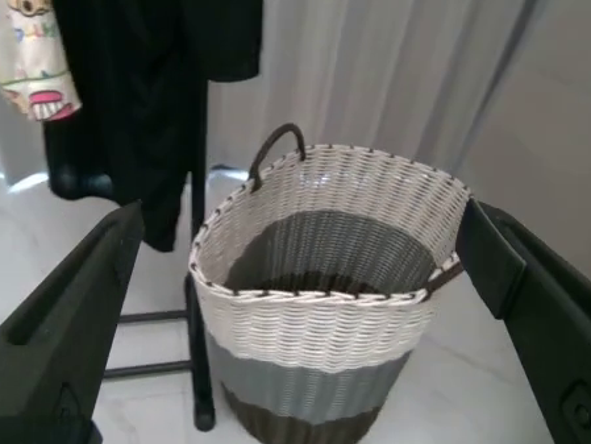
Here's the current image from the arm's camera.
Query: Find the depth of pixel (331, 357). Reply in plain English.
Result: Approximately 53.3 centimetres.
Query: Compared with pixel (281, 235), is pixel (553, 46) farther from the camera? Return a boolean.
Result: True
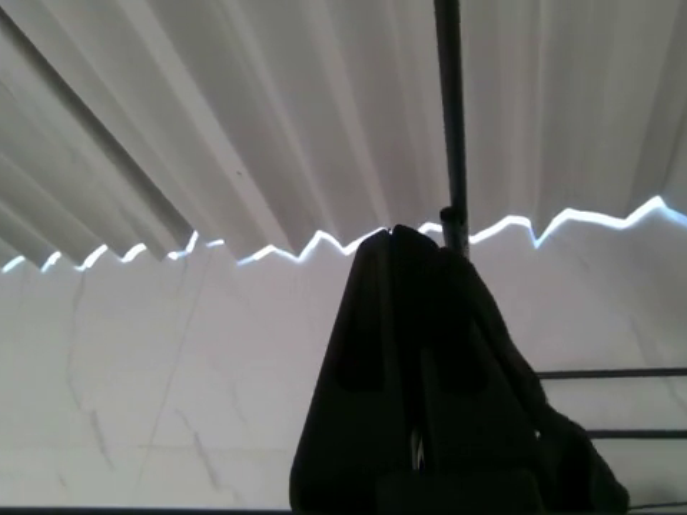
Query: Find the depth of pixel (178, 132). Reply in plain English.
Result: Approximately 123.1 centimetres.
